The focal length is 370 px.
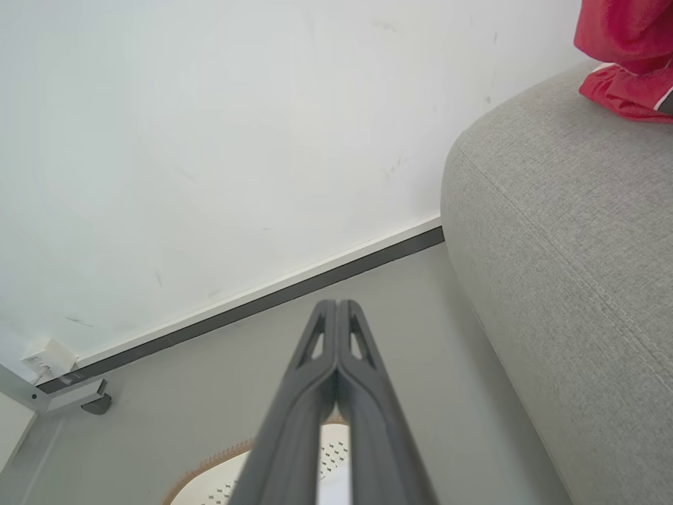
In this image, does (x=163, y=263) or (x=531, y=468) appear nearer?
(x=531, y=468)

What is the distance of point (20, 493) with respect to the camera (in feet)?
2.441

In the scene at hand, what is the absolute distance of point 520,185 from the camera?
318 millimetres

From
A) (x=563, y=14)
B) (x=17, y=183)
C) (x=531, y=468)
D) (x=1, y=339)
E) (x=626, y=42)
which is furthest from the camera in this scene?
(x=1, y=339)

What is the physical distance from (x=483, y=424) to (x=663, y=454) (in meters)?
0.362

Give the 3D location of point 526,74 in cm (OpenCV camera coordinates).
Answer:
(32.6, -30.7, 64.9)

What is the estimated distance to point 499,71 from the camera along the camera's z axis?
2.114ft

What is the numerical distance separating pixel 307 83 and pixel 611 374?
60.2 cm

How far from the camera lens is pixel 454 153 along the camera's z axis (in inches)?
17.66

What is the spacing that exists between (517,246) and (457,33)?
1.536 ft

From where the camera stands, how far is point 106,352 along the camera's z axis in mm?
954

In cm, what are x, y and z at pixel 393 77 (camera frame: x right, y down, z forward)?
(9.5, -29.4, 64.4)

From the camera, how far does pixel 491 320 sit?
375 millimetres

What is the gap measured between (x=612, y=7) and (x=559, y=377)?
23.5 cm

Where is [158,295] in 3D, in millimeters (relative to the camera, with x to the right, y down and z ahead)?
(-421, 100, 874)

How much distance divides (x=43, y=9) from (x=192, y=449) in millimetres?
765

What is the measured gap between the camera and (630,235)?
22.2cm

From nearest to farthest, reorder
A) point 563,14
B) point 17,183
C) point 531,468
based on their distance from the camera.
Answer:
point 531,468
point 563,14
point 17,183

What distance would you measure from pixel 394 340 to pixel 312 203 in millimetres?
318

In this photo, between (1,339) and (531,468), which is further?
(1,339)

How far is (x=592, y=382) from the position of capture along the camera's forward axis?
0.695ft

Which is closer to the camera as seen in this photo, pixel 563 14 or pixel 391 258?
pixel 563 14

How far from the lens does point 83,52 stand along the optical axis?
1.966 ft
